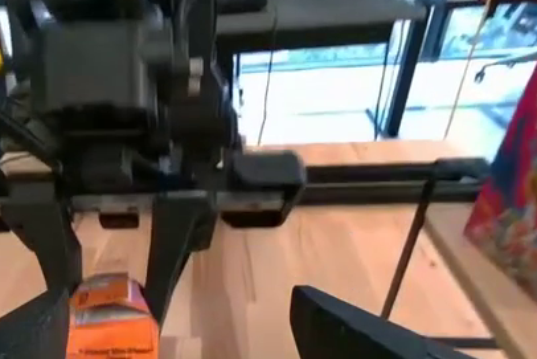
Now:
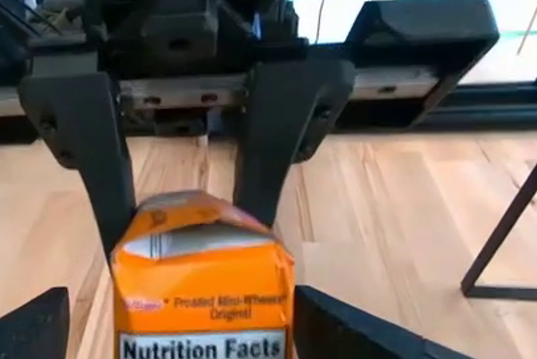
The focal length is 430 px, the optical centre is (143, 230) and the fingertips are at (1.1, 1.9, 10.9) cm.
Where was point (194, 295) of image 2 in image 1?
[98, 347]
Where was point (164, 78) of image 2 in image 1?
[102, 194]
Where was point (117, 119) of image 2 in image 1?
[65, 229]
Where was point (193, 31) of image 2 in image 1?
[115, 175]
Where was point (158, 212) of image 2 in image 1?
[84, 294]
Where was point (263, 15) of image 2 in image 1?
[165, 157]
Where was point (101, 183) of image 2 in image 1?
[53, 270]
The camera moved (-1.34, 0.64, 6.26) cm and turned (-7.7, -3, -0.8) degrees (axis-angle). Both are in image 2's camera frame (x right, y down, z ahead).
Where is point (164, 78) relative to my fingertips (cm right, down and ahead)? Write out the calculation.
In image 1: (102, 194)
Lens distortion: small
Corrected for the turn = (102, 194) rotated by (7.7, 3, 0.8) degrees = (125, 135)
Parallax in y = 135 − 78 = 57 px
Pixels from centre = 135 − 230 = -95 px
Depth = (focal length × move down − pixels from centre × move ahead) / parallax = (430 × 0.64 − (-95) × 6.26) / 57 = (275.2 − (-594.7)) / 57 = 869.9 / 57 = 15.3 cm
Right of the camera = (x − centre x) × depth / focal length = (164 − 143) × 15.3 / 430 = 0.7 cm
Down from the camera = (y − centre y) × depth / focal length = (78 − 230) × 15.3 / 430 = -5.4 cm
Offset = (right, down, depth) − fingertips = (0.7, -5.4, 15.3) − (1.1, 1.9, 10.9) = (-0.4, -7.3, 4.4) cm
Would the fingertips close on that exact spot? no
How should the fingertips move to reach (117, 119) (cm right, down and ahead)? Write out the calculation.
In image 1: (65, 229)
Lens distortion: small
Corrected for the turn = (65, 229) rotated by (7.7, 3, 0.8) degrees = (88, 170)
Parallax in y = 170 − 119 = 51 px
Pixels from centre = 170 − 230 = -60 px
Depth = (focal length × move down − pixels from centre × move ahead) / parallax = (430 × 0.64 − (-60) × 6.26) / 51 = (275.2 − (-375.6)) / 51 = 650.8 / 51 = 12.8 cm
Right of the camera = (x − centre x) × depth / focal length = (117 − 143) × 12.8 / 430 = -0.8 cm
Down from the camera = (y − centre y) × depth / focal length = (119 − 230) × 12.8 / 430 = -3.3 cm
Offset = (right, down, depth) − fingertips = (-0.8, -3.3, 12.8) − (1.1, 1.9, 10.9) = (-1.9, -5.2, 1.9) cm
Would the fingertips close on that exact spot? no
